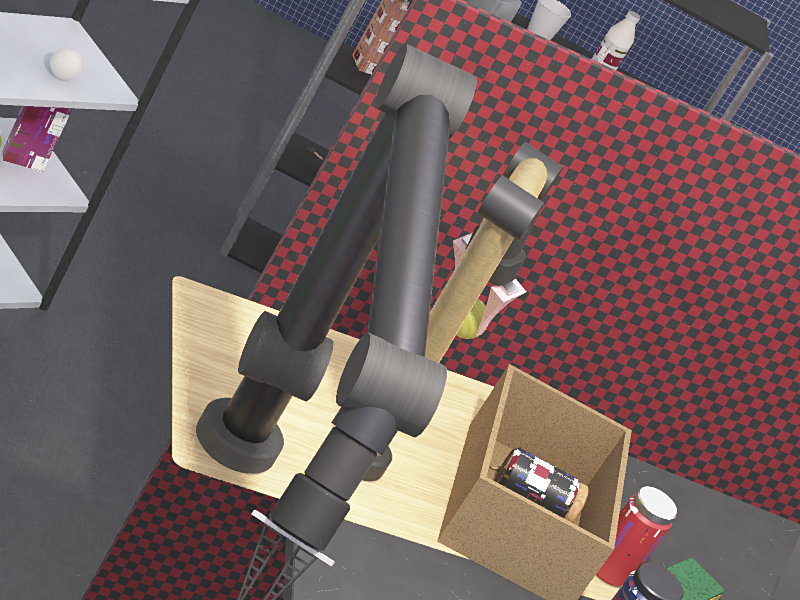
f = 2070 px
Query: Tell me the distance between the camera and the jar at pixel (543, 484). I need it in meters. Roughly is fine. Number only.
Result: 2.8
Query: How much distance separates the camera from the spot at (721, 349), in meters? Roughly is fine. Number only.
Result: 3.4
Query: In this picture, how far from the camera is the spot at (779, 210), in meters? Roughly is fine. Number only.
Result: 3.3
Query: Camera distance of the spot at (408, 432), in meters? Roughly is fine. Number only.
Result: 2.3
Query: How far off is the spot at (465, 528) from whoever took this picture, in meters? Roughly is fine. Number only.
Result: 2.7
